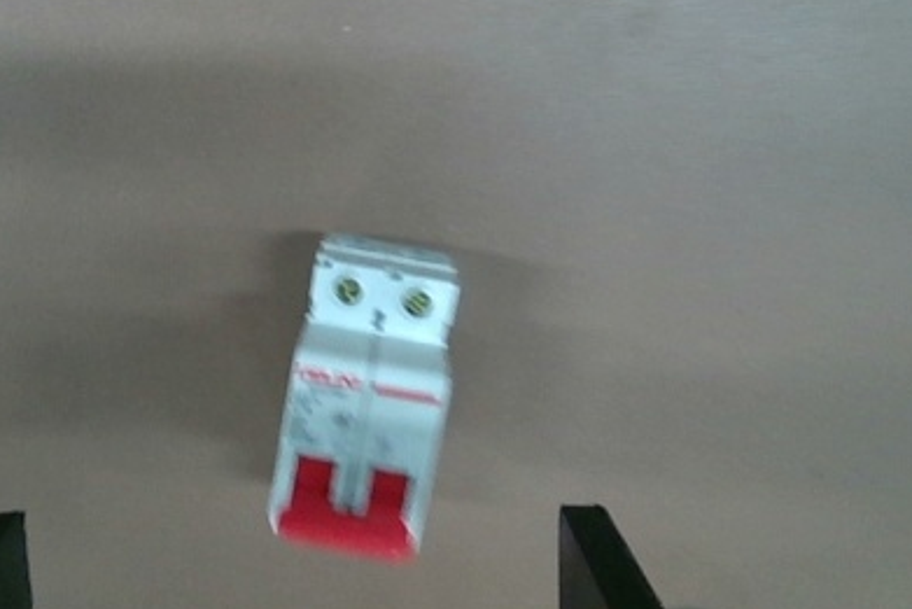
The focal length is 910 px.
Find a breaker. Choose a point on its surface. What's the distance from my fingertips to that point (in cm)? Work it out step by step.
Where the fingertips would meet: pixel (293, 526), depth ≈ 16.4 cm
Breaker: pixel (369, 395), depth ≈ 21.2 cm
Ahead = object depth - fingertip depth = 21.2 - 16.4 = 4.8 cm
Right of the fingertips ≈ 1.5 cm
Down from the fingertips ≈ -1.3 cm
Straight-line distance = √(ahead² + right² + down²) = √(4.8² + 1.5² + (-1.3)²) = 5.2 cm
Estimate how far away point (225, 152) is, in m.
0.267
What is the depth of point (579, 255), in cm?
26.6
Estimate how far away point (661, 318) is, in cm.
26.8
